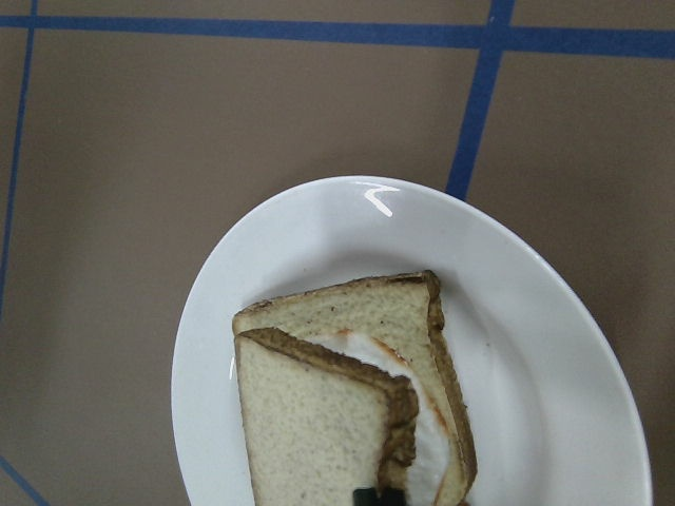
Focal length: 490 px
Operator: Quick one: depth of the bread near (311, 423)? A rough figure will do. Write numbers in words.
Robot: Eighteen centimetres
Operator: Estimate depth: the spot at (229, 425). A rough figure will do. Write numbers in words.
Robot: Twenty-six centimetres
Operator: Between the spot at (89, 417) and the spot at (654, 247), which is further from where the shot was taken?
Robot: The spot at (89, 417)
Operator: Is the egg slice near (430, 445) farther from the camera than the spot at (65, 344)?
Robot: No
